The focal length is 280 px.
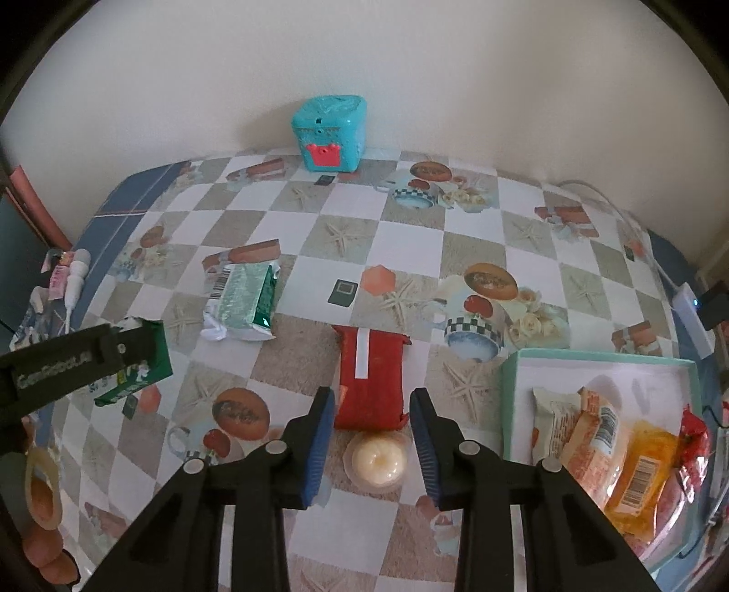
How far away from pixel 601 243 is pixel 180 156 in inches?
28.55

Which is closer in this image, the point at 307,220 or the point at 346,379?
the point at 346,379

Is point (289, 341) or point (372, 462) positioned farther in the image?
point (289, 341)

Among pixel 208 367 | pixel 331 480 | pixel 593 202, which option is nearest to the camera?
pixel 331 480

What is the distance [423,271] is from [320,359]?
11.9 cm

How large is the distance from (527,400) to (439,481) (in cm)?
16.1

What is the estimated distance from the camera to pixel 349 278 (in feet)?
0.808

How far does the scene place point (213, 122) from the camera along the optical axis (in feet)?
1.072

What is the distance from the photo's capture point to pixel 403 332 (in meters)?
0.222

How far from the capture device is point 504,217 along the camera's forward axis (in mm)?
280

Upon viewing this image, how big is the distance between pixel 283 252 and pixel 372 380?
0.528ft

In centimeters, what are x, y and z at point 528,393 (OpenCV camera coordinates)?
(12.4, 5.7, 19.0)

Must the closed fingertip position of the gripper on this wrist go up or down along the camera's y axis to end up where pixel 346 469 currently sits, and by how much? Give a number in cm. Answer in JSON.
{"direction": "down", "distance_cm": 6.7}

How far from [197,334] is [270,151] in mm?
309

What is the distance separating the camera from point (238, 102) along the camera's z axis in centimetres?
29.7

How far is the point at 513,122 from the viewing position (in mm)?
261

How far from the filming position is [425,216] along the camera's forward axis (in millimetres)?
280

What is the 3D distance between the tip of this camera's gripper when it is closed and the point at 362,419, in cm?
5.0

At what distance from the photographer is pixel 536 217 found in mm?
281

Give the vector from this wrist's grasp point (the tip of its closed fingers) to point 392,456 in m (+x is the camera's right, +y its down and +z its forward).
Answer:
(0.012, 0.042, 0.020)

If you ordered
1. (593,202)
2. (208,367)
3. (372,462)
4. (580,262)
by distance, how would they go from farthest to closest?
(593,202), (580,262), (208,367), (372,462)

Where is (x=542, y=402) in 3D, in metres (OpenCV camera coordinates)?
(0.132, 0.062, 0.178)

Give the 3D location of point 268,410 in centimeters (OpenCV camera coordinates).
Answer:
(-7.7, 6.8, 19.6)

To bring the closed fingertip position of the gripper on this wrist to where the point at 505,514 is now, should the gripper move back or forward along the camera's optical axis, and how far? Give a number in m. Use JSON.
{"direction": "back", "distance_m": 0.082}

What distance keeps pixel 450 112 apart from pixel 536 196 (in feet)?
0.516

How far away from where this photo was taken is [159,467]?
169mm

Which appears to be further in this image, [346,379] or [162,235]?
[162,235]
